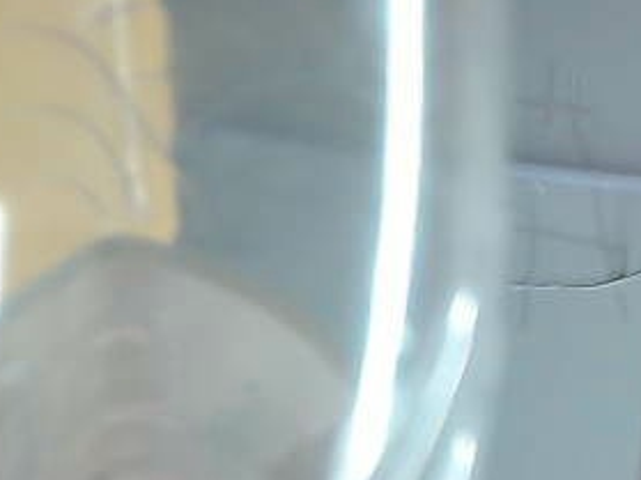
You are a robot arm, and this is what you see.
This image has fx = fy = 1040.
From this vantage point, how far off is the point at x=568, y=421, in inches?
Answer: 65.7 inches
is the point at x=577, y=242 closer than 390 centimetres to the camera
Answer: yes
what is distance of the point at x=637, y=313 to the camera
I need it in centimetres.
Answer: 167.3 centimetres
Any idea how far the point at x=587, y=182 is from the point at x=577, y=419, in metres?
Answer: 0.367 metres
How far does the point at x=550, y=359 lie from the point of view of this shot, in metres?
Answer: 1.676 metres
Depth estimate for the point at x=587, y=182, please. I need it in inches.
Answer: 66.4 inches
